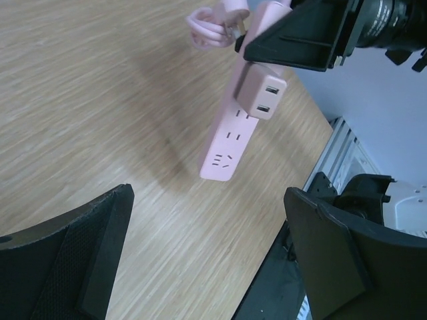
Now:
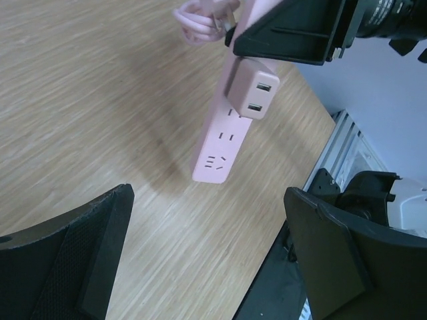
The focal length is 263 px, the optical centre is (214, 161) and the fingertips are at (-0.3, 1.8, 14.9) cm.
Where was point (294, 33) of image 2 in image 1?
[300, 42]
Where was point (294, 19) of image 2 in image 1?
[300, 29]
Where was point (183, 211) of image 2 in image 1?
[188, 209]
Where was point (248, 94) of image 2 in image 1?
[257, 96]
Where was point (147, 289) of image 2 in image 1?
[153, 282]
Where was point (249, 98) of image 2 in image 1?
[258, 100]
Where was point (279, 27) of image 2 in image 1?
[287, 35]
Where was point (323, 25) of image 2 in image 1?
[326, 35]
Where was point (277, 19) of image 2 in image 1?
[285, 28]
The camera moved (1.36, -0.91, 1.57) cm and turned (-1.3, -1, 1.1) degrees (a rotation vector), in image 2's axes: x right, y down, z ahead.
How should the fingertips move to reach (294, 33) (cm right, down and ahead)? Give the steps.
Match in image 1: (300, 42)
Lens distortion: small
Corrected for the turn = (300, 42) rotated by (1.3, 1, -1.1) degrees = (304, 32)
Parallax in x = 304 - 294 = 10 px
Pixels from centre = 304 - 214 = 90 px
Depth = (focal length · move right - pixels from centre · move ahead) / parallax = (263 · 1.36 - 90 · 1.57) / 10 = (357.68 - 141.3) / 10 = 216.38 / 10 = 21.6 cm
Right of the camera ≈ 6.7 cm
Down from the camera ≈ -10.7 cm
From the fingertips = (right, down, depth) - fingertips = (6.7, -10.7, 21.6) - (-0.3, 1.8, 14.9) = (7.0, -12.5, 6.7) cm
Between the fingers? no
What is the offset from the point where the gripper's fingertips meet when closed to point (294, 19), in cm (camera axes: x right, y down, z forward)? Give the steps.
Match in image 1: (300, 29)
Lens distortion: small, but the point shifts too little to triangulate reliably
Estimated depth ≈ 21.7 cm
Right of the camera ≈ 6.7 cm
Down from the camera ≈ -11.9 cm
From the fingertips = (right, down, depth) - fingertips = (6.7, -11.9, 21.7) - (-0.3, 1.8, 14.9) = (7.0, -13.7, 6.8) cm
Between the fingers? no
